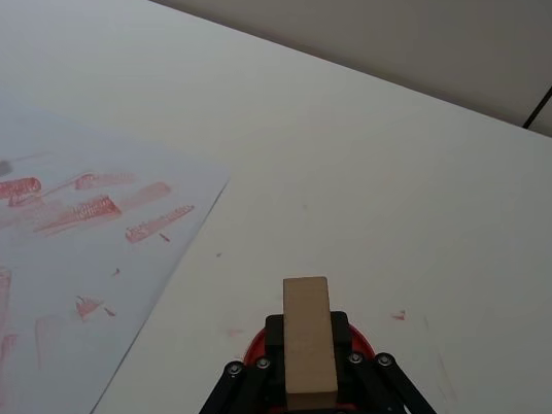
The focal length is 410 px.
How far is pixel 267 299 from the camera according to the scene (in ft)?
0.69

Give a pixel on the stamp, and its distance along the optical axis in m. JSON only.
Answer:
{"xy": [308, 343], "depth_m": 0.144}

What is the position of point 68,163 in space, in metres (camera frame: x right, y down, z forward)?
(-0.129, -0.027, 0.260)

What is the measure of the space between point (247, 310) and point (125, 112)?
0.559 ft

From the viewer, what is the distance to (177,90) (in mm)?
308

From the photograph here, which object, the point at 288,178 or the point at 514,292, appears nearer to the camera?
the point at 514,292

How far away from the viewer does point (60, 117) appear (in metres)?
0.28

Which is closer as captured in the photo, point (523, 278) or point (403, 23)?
point (523, 278)

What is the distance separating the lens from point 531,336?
0.20 metres

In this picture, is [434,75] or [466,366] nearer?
[466,366]

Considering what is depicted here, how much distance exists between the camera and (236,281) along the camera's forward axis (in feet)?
0.71

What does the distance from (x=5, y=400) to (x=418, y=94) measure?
0.32 metres

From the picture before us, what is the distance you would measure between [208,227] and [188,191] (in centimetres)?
3.0

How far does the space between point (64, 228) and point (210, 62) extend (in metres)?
0.18

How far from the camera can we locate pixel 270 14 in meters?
0.36

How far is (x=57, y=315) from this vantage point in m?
0.20

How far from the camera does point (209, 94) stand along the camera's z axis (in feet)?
1.01

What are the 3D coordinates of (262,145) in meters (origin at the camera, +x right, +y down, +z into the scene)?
(-0.009, -0.042, 0.279)
